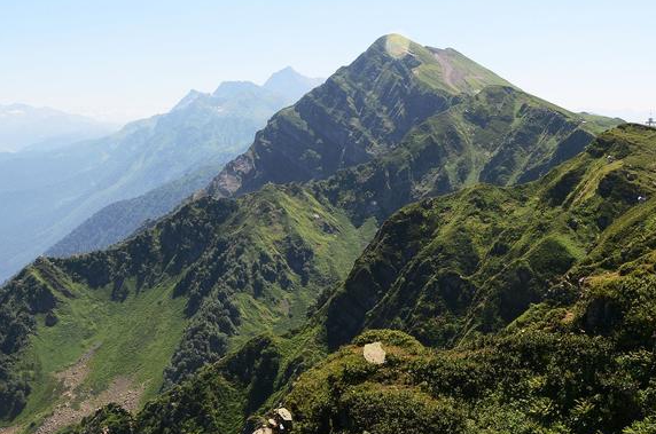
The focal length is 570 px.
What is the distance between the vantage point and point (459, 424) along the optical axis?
124ft

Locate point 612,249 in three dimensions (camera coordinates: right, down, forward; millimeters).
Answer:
(39119, 4443, 74834)

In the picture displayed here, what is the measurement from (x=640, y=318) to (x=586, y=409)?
819 centimetres

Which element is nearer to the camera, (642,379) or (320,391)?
(642,379)

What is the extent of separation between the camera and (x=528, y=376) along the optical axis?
42405mm

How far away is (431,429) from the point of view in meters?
37.1

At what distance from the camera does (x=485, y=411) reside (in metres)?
40.3

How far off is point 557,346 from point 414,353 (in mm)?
14862

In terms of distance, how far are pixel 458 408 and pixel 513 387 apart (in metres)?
4.62

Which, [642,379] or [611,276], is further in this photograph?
[611,276]

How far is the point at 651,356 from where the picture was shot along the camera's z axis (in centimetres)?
3604

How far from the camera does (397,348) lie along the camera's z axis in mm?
54757

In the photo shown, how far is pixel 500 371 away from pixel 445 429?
9438 millimetres

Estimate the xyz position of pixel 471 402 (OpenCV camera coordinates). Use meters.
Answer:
(11.05, 14.12, 42.70)

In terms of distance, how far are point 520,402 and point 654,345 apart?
10.1 meters

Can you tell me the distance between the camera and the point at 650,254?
1887 inches

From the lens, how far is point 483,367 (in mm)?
45097

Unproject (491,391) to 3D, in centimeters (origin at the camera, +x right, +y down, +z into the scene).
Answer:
(1265, 1338, 4297)

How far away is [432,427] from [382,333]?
76.9 feet

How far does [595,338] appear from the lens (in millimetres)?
40720
